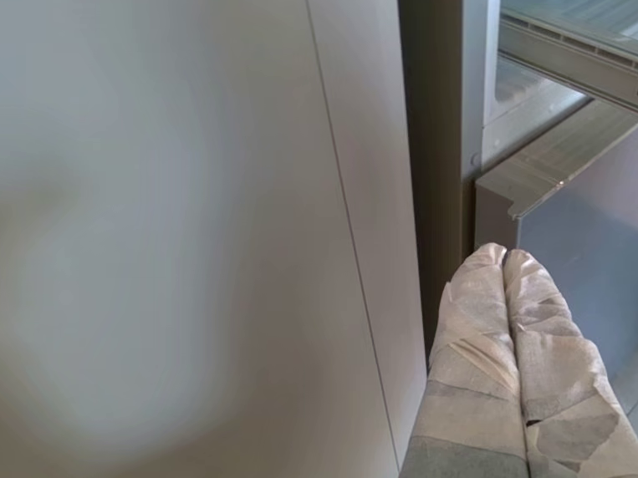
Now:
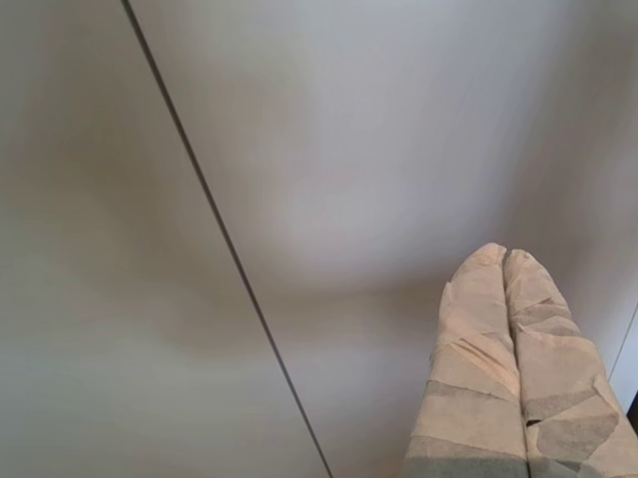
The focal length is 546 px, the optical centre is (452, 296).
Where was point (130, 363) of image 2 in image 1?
out of view
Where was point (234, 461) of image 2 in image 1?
out of view
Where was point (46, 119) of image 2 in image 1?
out of view
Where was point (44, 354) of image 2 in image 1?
out of view
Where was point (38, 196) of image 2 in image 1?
out of view
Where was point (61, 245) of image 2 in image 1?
out of view
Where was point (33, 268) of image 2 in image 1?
out of view
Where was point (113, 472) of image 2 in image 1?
out of view
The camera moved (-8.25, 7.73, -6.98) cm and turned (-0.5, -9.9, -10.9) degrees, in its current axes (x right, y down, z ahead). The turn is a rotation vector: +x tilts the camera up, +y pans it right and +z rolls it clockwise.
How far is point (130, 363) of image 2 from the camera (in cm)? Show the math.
In image 1: out of view, so can't triangulate
Depth ≈ 55.0 cm
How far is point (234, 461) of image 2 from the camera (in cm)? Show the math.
In image 1: out of view, so can't triangulate
Depth ≈ 75.0 cm
